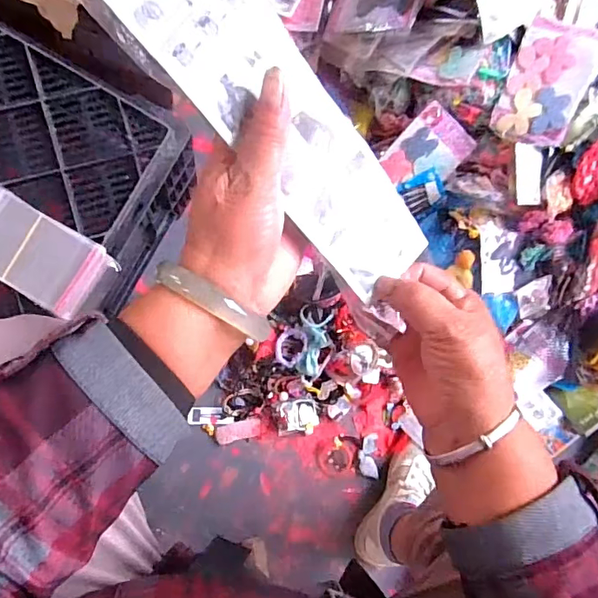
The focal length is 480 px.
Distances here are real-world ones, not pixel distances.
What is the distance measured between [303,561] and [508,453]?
58.9cm

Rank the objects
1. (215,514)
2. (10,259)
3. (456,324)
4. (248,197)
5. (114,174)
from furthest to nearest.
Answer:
(215,514) > (114,174) > (10,259) > (456,324) > (248,197)

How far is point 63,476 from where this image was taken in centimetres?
22.7

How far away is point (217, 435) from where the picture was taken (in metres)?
0.745

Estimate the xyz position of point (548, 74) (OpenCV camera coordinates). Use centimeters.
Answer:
(32.8, -29.1, 71.9)

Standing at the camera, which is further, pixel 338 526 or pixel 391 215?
pixel 338 526

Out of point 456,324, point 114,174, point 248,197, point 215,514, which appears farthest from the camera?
point 215,514

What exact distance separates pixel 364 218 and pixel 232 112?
96 mm

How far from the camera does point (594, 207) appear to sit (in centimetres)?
75.4

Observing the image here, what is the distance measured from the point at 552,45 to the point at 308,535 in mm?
786

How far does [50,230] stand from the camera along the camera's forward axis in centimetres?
57.3

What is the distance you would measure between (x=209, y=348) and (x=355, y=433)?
0.565 meters

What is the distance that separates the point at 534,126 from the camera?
0.732 metres

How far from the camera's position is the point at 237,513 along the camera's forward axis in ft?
2.436

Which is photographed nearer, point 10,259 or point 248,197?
point 248,197

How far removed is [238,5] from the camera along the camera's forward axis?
0.853ft

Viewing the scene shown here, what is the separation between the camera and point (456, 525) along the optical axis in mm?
298

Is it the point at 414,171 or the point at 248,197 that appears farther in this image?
the point at 414,171

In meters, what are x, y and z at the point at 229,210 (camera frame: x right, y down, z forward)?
(-0.037, -0.043, 0.255)

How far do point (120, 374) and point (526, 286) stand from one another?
0.697m

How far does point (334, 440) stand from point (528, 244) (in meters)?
0.431

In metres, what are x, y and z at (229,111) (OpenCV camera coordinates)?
(-0.038, -0.096, 0.269)

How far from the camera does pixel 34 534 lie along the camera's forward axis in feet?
0.719
